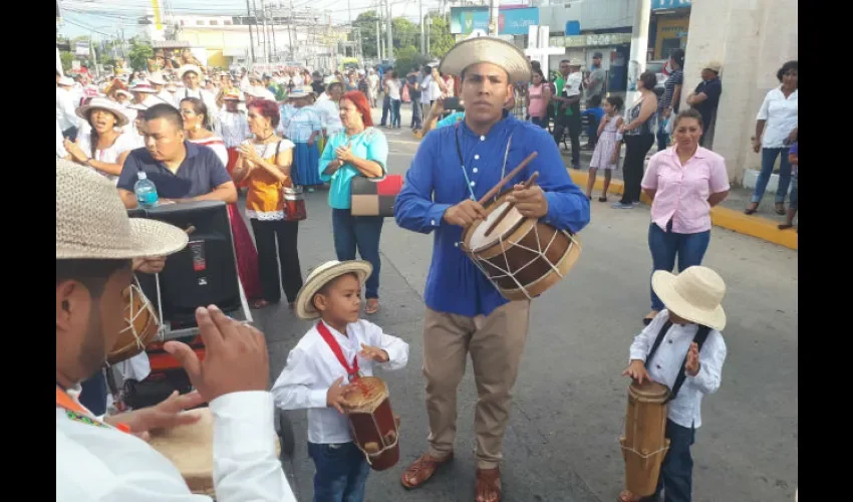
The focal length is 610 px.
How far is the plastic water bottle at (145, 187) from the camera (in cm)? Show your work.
Endpoints: (140, 171), (150, 208)
Actual size ~ 24.2 cm
Size in pixels = sqrt((150 - 140)**2 + (208 - 171)**2) = 38 px
Depth = focal length * actual size / size in pixels = 610 * 24.2 / 38 = 388.5 cm
